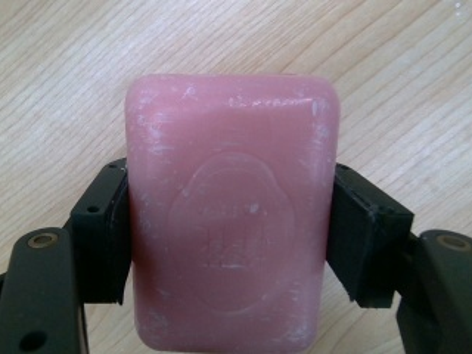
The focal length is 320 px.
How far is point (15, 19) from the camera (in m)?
0.12
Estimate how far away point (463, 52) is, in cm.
12.7
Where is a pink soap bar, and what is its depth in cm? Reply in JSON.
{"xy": [232, 136], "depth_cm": 7.2}
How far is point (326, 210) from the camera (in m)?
0.08
